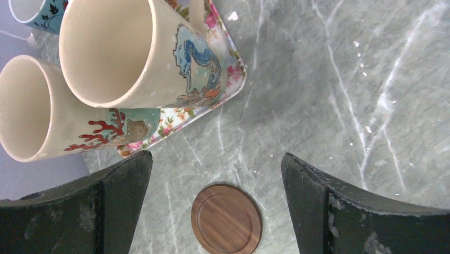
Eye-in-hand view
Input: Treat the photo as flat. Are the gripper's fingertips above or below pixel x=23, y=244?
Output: In the photo, the gripper's fingertips are above pixel x=23, y=244.
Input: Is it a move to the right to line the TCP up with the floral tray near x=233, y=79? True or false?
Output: True.
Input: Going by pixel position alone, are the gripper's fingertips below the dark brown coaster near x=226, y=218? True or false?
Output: False.
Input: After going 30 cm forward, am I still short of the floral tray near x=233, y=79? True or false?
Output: False.
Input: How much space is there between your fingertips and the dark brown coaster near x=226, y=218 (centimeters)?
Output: Around 14.7 cm to the dark brown coaster near x=226, y=218.
